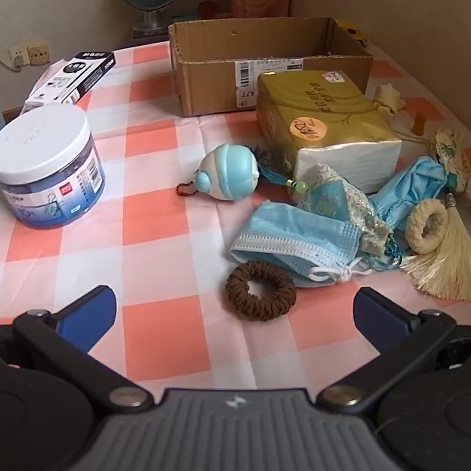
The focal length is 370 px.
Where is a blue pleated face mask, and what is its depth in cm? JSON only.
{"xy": [288, 239], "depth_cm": 24.9}
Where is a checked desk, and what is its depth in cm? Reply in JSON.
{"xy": [151, 226], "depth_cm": 29.5}
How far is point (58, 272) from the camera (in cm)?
26.5
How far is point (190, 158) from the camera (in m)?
0.354
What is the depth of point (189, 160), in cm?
35.1
